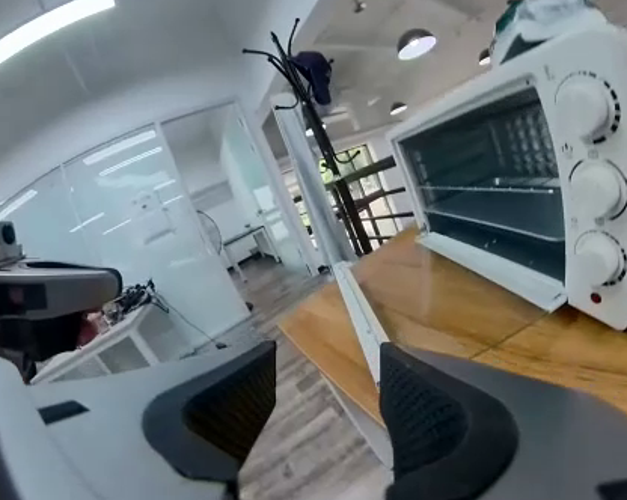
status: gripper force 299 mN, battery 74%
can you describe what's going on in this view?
the camera looks out past two dark gripper fingers into a bright indoor room that looks like an office or lab. a white toaster oven sits on a wooden surface to the right, with a dark coat stand behind it. on the left there are glossy white panels, an open doorway and some equipment.
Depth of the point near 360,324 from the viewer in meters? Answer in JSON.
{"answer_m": 0.27}
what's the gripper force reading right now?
the gripper force is 299 mN.
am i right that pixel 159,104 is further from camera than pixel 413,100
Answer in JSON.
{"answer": false}
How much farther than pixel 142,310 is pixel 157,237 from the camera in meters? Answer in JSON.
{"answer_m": 0.61}
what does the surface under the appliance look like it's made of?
it looks like wood with a glossy finish.
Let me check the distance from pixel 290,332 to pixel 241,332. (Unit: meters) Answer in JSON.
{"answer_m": 2.09}
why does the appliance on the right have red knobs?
the knobs are actually white
